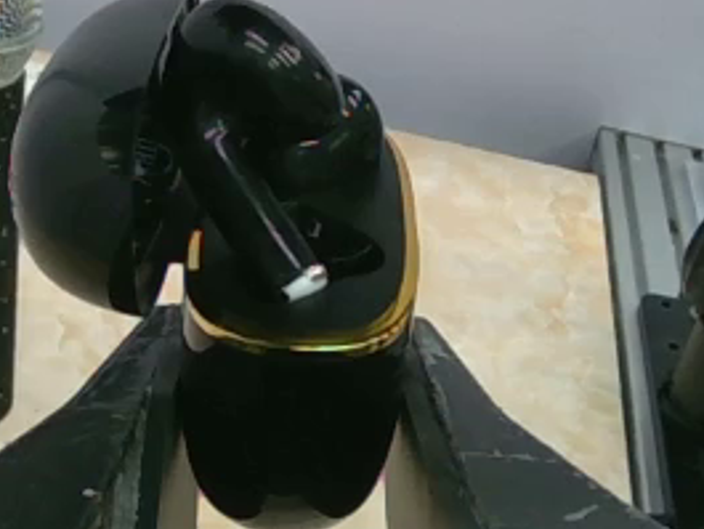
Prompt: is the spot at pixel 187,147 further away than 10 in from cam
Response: no

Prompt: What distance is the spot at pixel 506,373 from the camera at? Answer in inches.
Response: 25.7 in

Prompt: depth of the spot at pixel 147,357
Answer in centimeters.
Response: 12.4 cm

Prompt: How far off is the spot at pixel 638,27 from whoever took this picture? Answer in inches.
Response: 33.0 in

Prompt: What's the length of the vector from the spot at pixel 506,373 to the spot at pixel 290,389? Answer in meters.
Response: 0.540 m

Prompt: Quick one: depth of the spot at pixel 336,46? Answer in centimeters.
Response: 87.3 cm

